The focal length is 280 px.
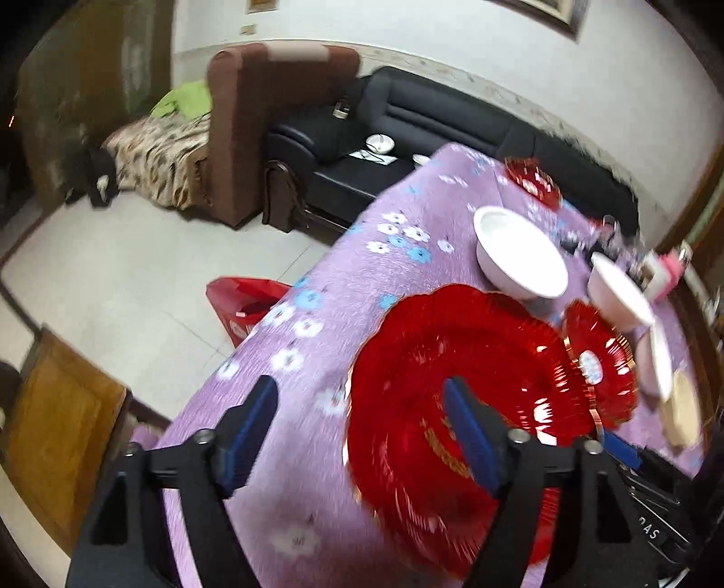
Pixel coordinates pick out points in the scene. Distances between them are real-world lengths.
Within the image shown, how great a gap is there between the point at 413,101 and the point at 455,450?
1.558m

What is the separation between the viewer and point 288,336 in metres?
0.189

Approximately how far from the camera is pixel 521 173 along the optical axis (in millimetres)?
556

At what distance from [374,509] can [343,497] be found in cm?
4.1

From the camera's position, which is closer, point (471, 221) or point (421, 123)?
point (471, 221)

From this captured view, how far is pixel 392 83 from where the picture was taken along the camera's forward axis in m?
1.149

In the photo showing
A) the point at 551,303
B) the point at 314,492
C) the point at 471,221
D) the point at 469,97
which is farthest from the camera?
the point at 469,97

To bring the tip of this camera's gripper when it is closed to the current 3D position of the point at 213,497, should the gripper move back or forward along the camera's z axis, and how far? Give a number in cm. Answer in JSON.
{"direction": "back", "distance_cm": 8.4}

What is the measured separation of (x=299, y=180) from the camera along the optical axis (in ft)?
3.744

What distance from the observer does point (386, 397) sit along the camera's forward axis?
0.167 meters

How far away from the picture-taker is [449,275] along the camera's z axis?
0.269m

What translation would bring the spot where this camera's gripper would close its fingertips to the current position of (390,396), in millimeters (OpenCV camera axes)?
(19, 24, 40)

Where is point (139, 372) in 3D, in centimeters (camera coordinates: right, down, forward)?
(-86.6, 26.6, 80.3)

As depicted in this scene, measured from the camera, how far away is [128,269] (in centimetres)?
104.4

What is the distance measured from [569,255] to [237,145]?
3.975 ft

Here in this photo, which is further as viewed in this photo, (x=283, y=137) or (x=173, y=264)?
(x=173, y=264)

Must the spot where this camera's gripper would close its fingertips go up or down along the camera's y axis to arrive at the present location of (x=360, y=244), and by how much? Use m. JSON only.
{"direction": "up", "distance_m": 0.093}

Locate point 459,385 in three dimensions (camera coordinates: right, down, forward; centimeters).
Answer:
(3.9, 3.2, 10.3)

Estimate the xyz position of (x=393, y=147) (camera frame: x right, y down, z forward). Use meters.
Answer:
(0.168, -0.818, 1.279)

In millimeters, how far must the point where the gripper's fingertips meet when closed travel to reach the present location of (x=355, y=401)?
15

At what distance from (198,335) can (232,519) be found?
1022mm

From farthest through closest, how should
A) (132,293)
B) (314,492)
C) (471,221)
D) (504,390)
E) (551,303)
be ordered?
(132,293), (471,221), (551,303), (504,390), (314,492)

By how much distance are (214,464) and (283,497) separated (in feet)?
0.295

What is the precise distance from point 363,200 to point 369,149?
0.450 m

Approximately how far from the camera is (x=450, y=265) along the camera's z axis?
27.8 centimetres

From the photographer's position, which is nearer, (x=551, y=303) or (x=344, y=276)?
(x=344, y=276)

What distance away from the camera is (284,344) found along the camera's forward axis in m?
0.184
